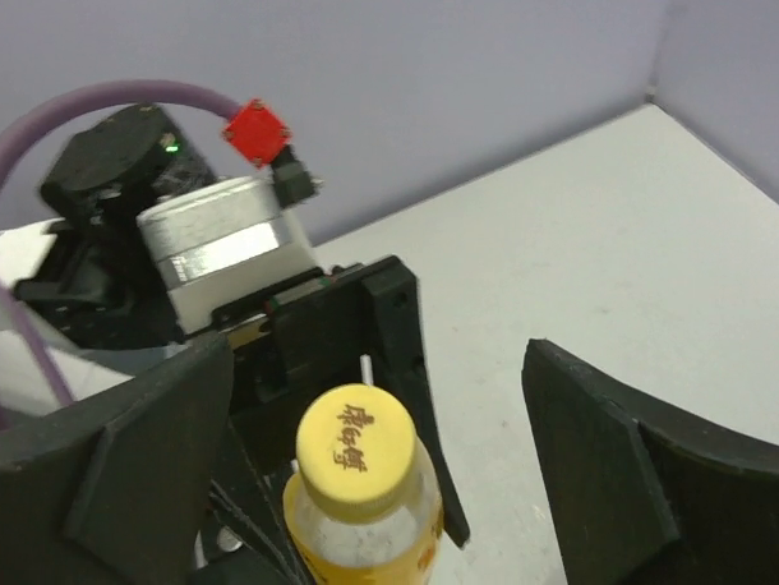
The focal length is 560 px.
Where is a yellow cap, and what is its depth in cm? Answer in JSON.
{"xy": [356, 428], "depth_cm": 13.5}
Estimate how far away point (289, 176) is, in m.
0.19
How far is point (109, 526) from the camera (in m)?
0.08
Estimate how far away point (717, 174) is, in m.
0.77
